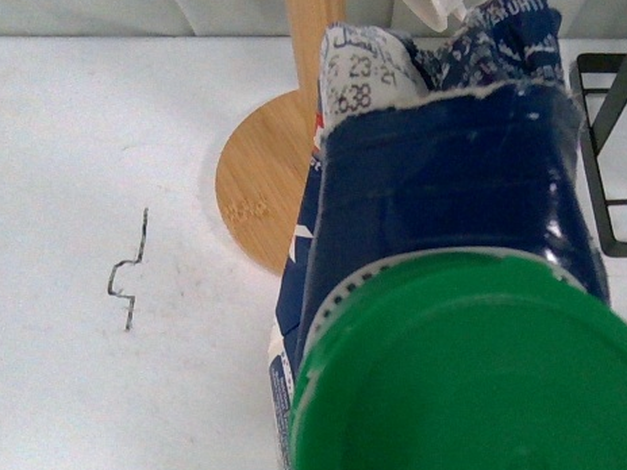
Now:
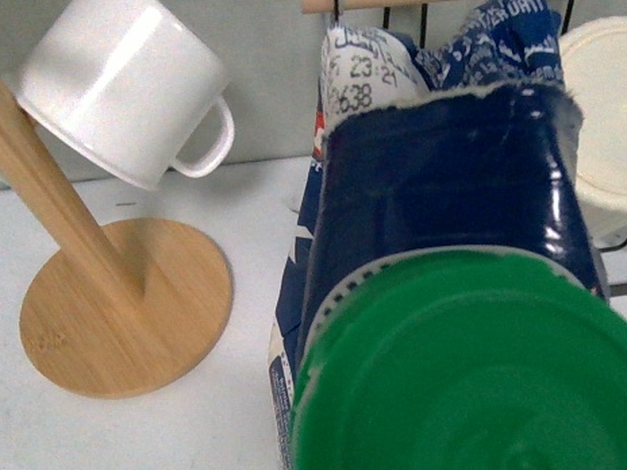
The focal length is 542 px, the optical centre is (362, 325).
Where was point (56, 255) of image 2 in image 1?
[253, 115]
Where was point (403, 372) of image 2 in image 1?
moved
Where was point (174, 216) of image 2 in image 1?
hidden
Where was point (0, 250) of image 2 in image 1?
[187, 103]
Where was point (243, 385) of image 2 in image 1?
hidden
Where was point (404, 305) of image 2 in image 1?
moved
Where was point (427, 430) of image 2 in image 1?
moved
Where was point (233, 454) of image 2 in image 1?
hidden
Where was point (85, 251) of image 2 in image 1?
hidden
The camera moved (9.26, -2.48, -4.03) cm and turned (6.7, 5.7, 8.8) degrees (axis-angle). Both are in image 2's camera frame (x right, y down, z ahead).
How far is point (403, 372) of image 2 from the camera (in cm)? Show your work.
Same point in image 1: it moved, so can't triangulate
Depth by eye ≈ 6.1 cm
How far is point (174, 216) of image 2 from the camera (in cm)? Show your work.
Same point in image 1: hidden, so can't triangulate
Depth by eye ≈ 37.7 cm
